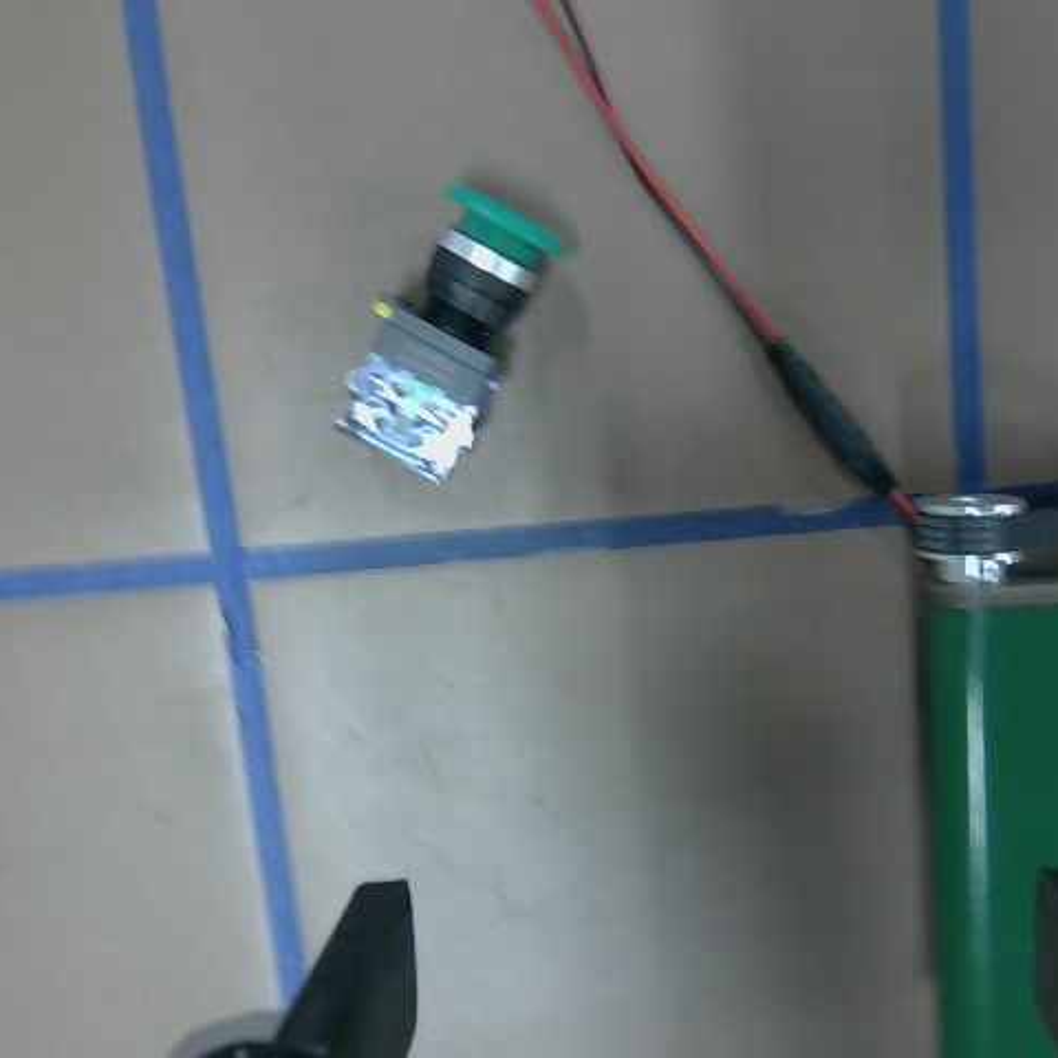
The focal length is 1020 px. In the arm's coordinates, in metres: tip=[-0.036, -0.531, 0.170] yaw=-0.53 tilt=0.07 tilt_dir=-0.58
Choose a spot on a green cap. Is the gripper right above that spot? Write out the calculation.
Green cap: at (490, 221)
Where the gripper would land: (638, 647)
Offset right in the picture ≈ -0.040 m
Offset up in the picture ≈ 0.130 m
Picture right, in the arm's axes = (cos(yaw), sin(yaw)) = (cos(-0.53), sin(-0.53)) = (0.863, -0.506)
Picture up, in the arm's axes = (-sin(yaw), cos(yaw)) = (0.506, 0.863)
Move = offset right × picture right + offset up × picture up = -0.040 × (0.863, -0.506) + 0.130 × (0.506, 0.863) = (0.031, 0.132) m
Target = tip + move = (-0.036, -0.531) + (0.031, 0.132) = (-0.005, -0.399) m
Distance to move = √(0.031² + 0.132²) = 0.136 m
Lined up (within 0.02 m)? 0.136 ≥ 0.02, so no
